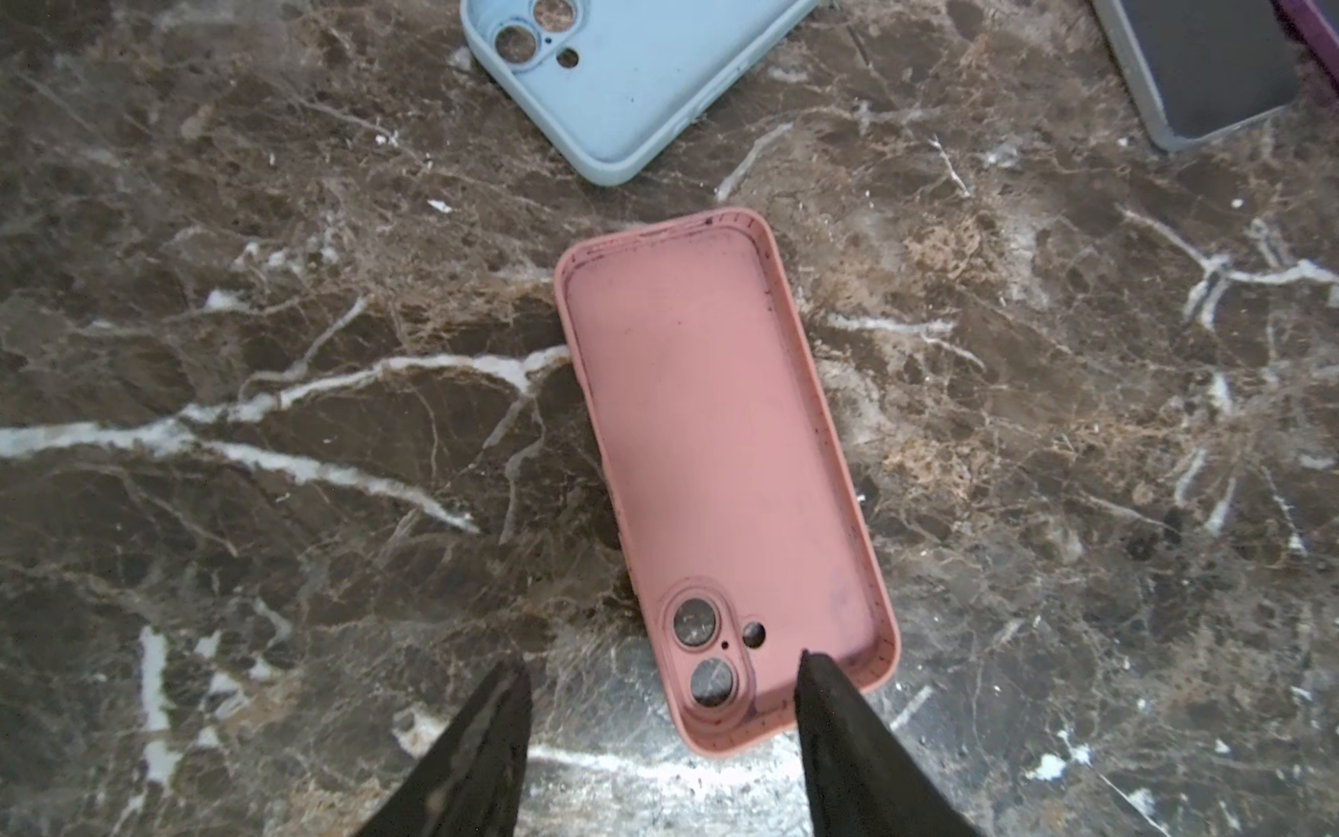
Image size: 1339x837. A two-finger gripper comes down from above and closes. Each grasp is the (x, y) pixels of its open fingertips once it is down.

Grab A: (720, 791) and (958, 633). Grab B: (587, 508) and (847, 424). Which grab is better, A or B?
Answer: B

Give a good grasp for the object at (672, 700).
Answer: [[598, 538], [836, 397]]

